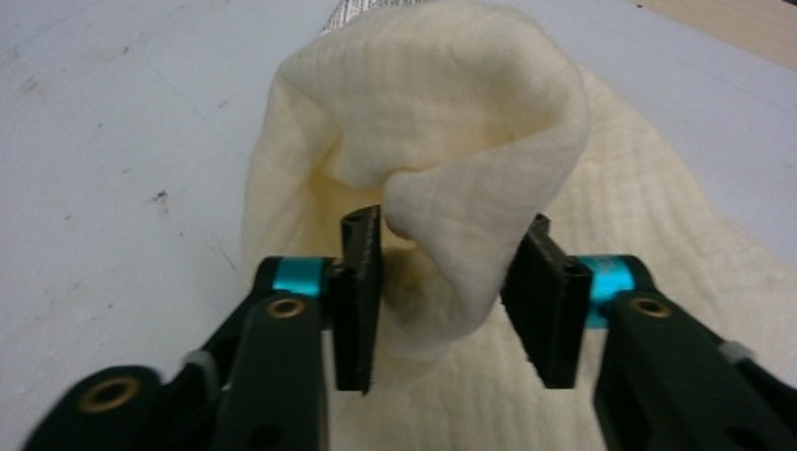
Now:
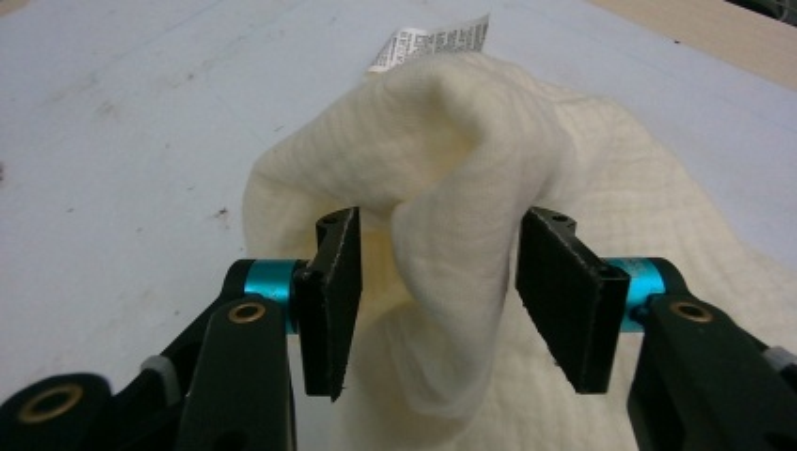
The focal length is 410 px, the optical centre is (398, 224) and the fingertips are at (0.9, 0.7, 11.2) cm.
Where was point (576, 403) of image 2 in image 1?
[539, 390]
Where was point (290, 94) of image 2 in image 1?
[236, 66]
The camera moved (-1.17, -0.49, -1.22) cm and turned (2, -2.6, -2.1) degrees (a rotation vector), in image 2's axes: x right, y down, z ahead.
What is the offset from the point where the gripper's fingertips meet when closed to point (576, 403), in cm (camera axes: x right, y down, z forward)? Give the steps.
In image 1: (539, 390)
Lens distortion: small
With the camera's turn undone = (539, 390) rotated by (-2, 2.6, 2.1) degrees = (556, 415)
Shift in x = 556 - 576 = -20 px
Pixels from centre = 556 - 398 = 158 px
Depth = (focal length * move right - pixels from centre * move ahead) / shift = (410 * (-1.17) - 158 * (-1.22)) / (-20) = (-479.7 - (-192.76)) / (-20) = -286.94 / (-20) = 14.3 cm
Right of the camera = (x - centre x) * depth / focal length = (576 - 398) * 14.3 / 410 = 6.2 cm
Down from the camera = (y - centre y) * depth / focal length = (403 - 224) * 14.3 / 410 = 6.2 cm
Offset = (right, down, depth) - fingertips = (6.2, 6.2, 14.3) - (0.9, 0.7, 11.2) = (5.3, 5.5, 3.1) cm
Between the fingers? no
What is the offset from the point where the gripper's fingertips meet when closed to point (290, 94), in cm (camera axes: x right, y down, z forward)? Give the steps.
In image 1: (236, 66)
Lens distortion: small
With the camera's turn undone = (236, 66) rotated by (-2, 2.6, 2.1) degrees = (264, 79)
Shift in x = 264 - 290 = -26 px
Pixels from centre = 264 - 398 = -134 px
Depth = (focal length * move right - pixels from centre * move ahead) / shift = (410 * (-1.17) - (-134) * (-1.22)) / (-26) = (-479.7 - 163.48) / (-26) = -643.18 / (-26) = 24.7 cm
Right of the camera = (x - centre x) * depth / focal length = (290 - 398) * 24.7 / 410 = -6.5 cm
Down from the camera = (y - centre y) * depth / focal length = (94 - 224) * 24.7 / 410 = -7.8 cm
Offset = (right, down, depth) - fingertips = (-6.5, -7.8, 24.7) - (0.9, 0.7, 11.2) = (-7.4, -8.5, 13.5) cm
Between the fingers? no
